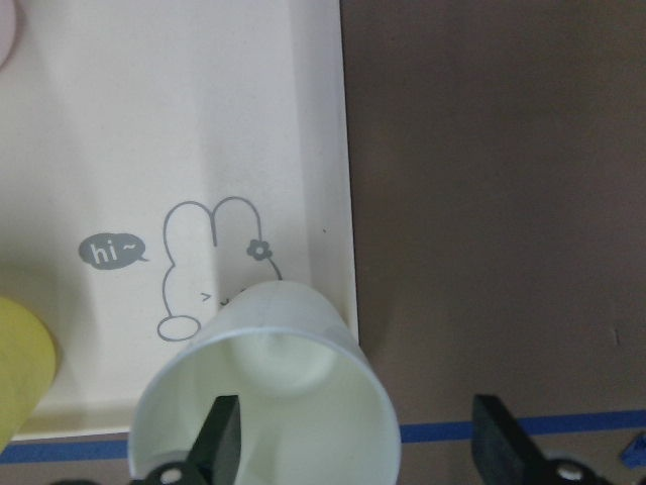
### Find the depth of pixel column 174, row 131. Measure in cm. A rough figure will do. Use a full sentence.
The estimated depth of pixel column 174, row 131 from the camera is 19 cm.

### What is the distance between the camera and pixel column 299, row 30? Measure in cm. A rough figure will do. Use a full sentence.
Measured from the camera, pixel column 299, row 30 is 18 cm away.

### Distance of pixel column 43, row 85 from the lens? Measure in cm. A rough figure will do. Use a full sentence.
Pixel column 43, row 85 sits 19 cm from the camera.

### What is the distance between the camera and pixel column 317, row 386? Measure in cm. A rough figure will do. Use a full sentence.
From the lens, pixel column 317, row 386 is about 22 cm away.

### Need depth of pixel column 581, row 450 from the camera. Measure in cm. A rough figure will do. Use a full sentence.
Measured from the camera, pixel column 581, row 450 is 23 cm away.

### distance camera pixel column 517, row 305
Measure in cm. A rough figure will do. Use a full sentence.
Pixel column 517, row 305 appears at a camera distance of 22 cm.

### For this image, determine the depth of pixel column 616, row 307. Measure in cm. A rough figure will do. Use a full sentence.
Looking through the camera, pixel column 616, row 307 is about 22 cm away.

